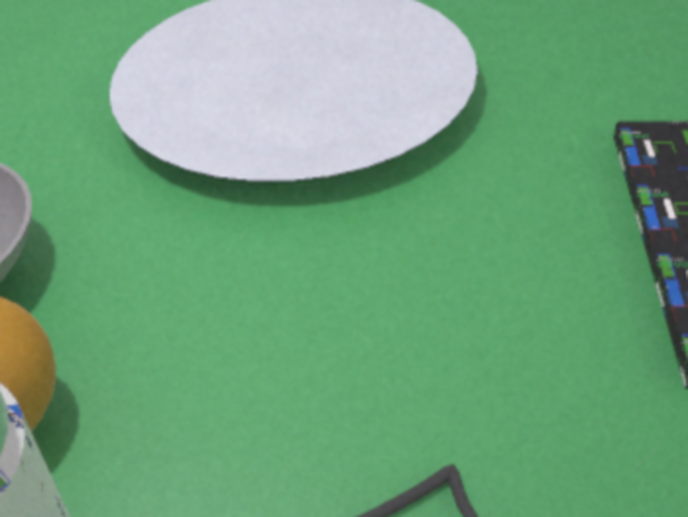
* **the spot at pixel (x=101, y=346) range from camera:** 44.9 cm.
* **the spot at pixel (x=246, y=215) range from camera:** 51.8 cm.
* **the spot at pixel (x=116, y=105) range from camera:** 57.4 cm.
